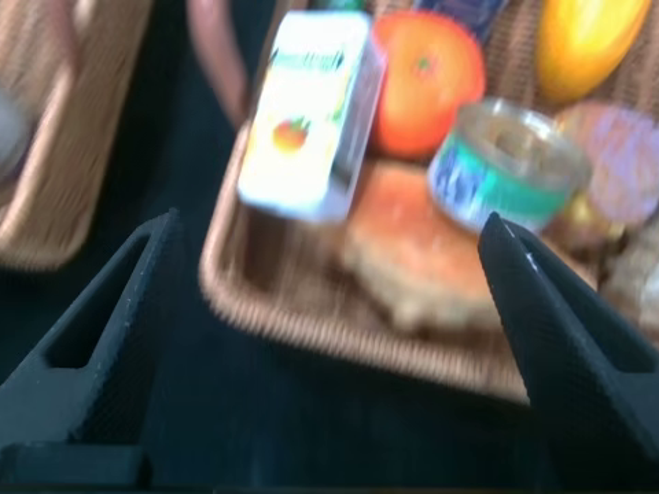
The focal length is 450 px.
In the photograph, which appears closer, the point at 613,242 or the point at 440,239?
the point at 440,239

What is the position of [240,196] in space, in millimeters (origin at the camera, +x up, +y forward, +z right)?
(23, 203, -41)

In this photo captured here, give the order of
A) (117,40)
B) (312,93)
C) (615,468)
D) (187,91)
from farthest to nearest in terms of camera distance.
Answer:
(187,91) > (117,40) > (312,93) > (615,468)

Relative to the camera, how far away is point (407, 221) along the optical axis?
0.720 feet

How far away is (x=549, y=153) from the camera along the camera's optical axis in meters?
0.207

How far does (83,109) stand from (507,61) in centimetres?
25.6

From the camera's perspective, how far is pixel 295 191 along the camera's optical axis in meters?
0.185

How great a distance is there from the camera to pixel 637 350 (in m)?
0.089

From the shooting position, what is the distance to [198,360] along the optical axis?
9.88 inches

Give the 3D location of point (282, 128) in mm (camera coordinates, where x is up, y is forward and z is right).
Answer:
(50, 186, -20)

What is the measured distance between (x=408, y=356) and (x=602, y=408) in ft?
0.383

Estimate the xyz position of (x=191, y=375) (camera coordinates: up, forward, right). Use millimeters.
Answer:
(-73, 249, -79)

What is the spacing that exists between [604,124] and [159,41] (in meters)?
0.259

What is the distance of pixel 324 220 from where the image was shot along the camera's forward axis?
0.214 metres

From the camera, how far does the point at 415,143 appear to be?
23.1cm

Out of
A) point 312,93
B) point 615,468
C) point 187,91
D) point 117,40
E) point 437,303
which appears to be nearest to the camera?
point 615,468

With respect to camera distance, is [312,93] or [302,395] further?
[302,395]

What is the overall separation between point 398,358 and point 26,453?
6.10 inches

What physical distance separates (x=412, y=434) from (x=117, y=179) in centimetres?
23.1

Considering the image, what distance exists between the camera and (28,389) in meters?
0.072

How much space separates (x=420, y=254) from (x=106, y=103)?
19.4cm

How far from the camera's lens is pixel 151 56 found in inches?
10.86
